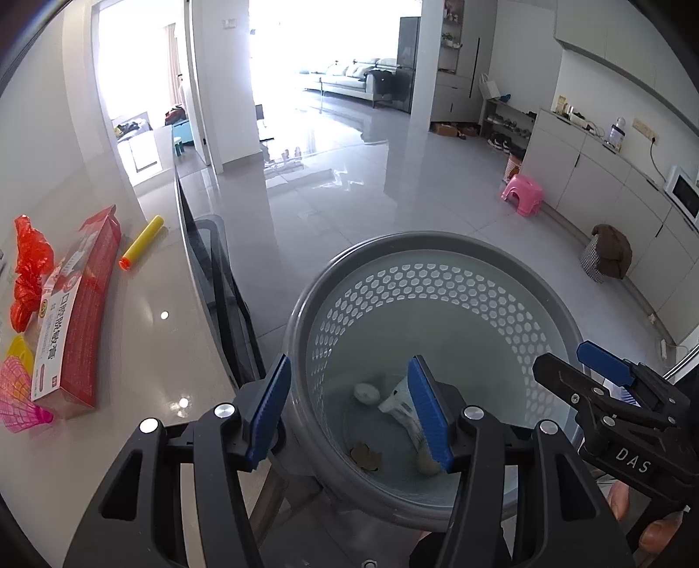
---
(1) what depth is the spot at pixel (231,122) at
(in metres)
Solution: approximately 1.7 m
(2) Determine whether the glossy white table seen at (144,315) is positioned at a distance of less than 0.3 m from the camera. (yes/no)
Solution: yes
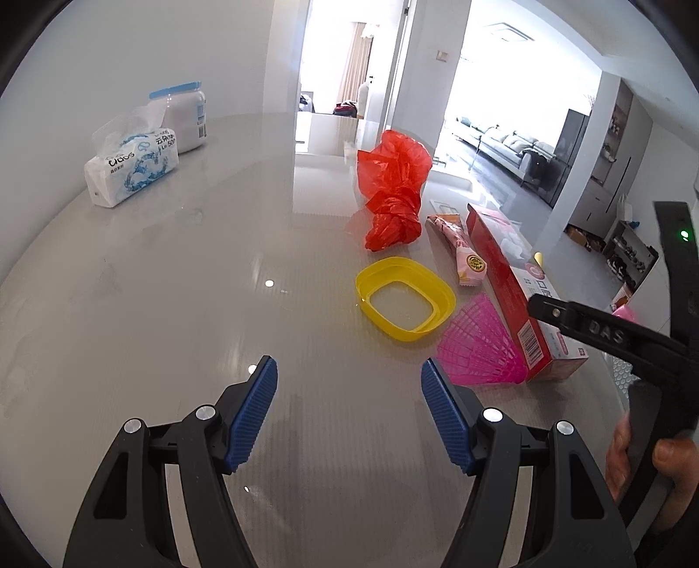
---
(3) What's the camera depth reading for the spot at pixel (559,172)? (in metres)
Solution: approximately 2.9 m
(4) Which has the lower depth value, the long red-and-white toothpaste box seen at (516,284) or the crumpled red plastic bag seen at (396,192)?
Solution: the long red-and-white toothpaste box
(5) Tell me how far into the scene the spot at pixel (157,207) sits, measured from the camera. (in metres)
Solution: approximately 0.3 m
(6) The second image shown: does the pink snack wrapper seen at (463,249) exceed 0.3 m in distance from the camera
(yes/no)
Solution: no
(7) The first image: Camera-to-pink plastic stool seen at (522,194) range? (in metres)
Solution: approximately 1.6 m
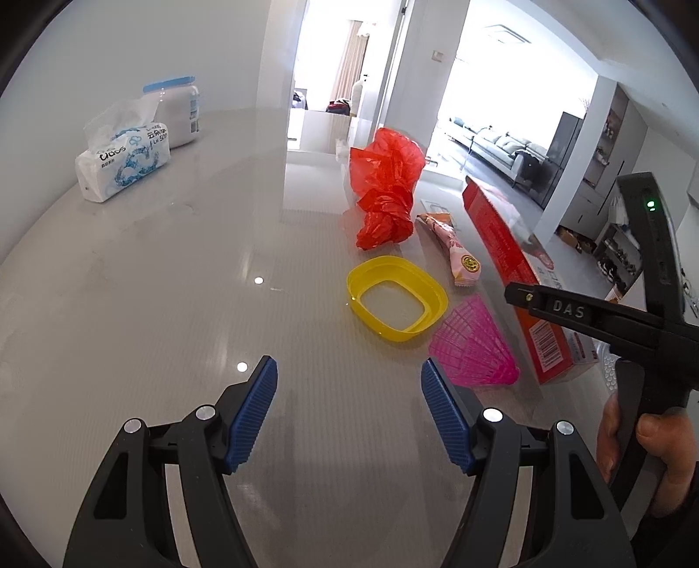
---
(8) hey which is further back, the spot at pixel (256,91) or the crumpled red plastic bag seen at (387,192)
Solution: the spot at pixel (256,91)
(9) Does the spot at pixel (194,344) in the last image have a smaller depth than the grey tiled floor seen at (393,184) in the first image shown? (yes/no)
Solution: yes
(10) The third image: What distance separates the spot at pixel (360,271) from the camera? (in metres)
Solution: approximately 0.2 m
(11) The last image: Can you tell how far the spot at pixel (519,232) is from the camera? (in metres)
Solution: approximately 0.2 m
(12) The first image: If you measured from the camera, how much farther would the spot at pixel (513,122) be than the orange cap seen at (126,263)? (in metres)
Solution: approximately 2.4 m
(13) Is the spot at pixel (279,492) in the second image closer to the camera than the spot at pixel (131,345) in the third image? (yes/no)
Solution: yes
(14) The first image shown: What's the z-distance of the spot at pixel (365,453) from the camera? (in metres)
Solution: approximately 0.3 m
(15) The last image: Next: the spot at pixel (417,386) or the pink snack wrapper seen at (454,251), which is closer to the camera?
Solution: the spot at pixel (417,386)
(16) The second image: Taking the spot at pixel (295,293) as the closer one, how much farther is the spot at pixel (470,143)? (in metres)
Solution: approximately 4.5 m
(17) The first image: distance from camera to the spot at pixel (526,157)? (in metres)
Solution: approximately 1.6 m
